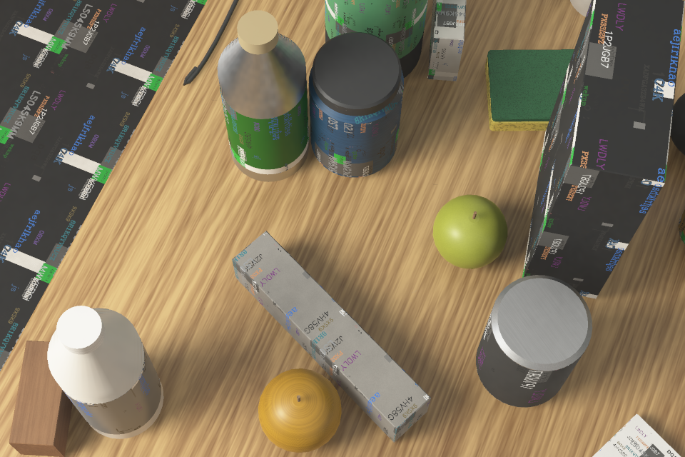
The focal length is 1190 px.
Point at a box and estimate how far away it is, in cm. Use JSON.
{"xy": [331, 336], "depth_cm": 92.7}
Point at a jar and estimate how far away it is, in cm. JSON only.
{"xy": [355, 104], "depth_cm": 91.9}
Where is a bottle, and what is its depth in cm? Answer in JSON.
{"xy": [105, 371], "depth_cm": 81.4}
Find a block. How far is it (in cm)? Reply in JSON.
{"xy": [40, 407], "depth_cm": 90.7}
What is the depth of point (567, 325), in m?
0.862
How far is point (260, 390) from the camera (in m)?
0.954
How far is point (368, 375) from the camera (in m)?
0.915
